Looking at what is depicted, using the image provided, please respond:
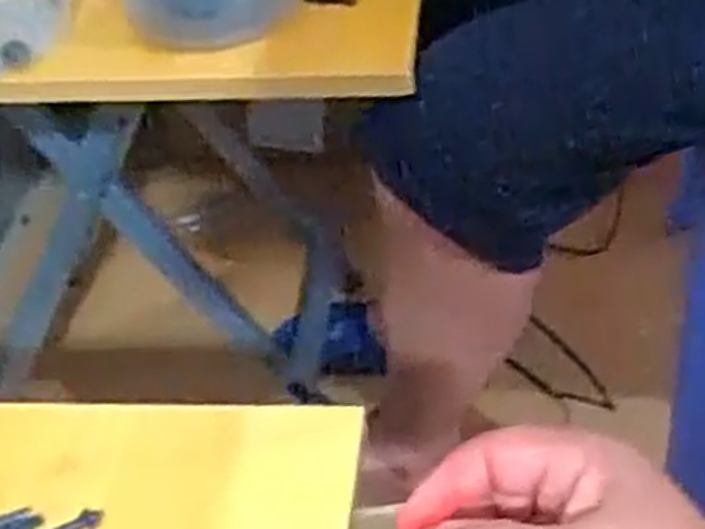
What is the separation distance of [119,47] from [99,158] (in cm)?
23.9

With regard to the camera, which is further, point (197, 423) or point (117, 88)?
point (117, 88)

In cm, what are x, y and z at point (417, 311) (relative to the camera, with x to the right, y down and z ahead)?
(6.6, 4.8, 114.5)

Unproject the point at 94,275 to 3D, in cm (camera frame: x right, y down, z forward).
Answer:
(-29.9, 1.3, 132.2)

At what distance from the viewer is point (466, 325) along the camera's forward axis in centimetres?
116.5

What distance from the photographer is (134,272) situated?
4.400 ft

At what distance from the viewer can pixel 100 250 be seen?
4.331 feet

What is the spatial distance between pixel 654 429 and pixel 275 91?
569 mm

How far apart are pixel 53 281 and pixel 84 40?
598 millimetres

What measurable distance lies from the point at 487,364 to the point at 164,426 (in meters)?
0.751

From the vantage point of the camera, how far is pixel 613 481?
0.356 meters

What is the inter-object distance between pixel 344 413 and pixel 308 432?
17 millimetres

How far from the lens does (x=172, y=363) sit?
1218 millimetres

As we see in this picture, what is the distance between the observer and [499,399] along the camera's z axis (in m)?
1.109

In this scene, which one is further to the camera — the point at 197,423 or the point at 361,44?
the point at 361,44

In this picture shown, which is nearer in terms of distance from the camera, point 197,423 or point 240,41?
point 197,423

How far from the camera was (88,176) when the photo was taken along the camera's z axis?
3.139 feet

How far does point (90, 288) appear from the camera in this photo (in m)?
1.321

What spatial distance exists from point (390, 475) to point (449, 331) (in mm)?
238

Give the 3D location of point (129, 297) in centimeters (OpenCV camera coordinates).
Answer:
(-26.3, 4.0, 134.3)

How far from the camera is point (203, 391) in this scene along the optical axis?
4.046ft
